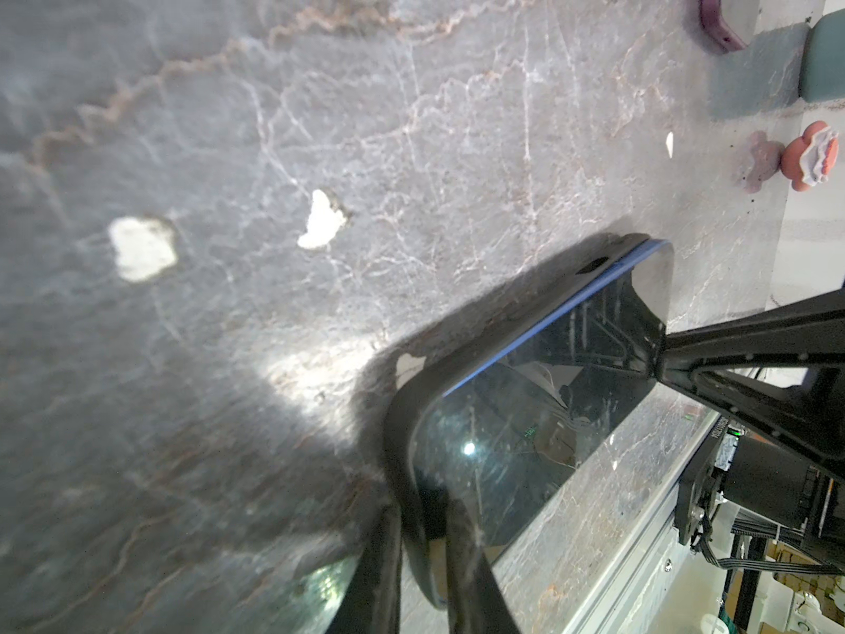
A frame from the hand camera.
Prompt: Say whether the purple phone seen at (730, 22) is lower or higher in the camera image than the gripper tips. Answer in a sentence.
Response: In the camera image, the purple phone seen at (730, 22) appears higher than the gripper tips.

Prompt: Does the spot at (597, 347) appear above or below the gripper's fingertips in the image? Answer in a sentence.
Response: The spot at (597, 347) appears above the gripper's fingertips in the image.

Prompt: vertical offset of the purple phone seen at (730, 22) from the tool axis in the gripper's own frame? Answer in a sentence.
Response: Measured in the wrist cam image, the purple phone seen at (730, 22)'s vertical distance from the end effector's aim line is 0.131 metres up.

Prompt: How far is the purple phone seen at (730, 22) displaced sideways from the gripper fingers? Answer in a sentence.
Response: Compared with the fingertips, the purple phone seen at (730, 22) sits off to the side by 0.163 metres to the right.

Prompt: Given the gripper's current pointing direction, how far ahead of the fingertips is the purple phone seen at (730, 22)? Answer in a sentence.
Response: The gripper's remaining advance to be level with the purple phone seen at (730, 22) is 0.161 metres.

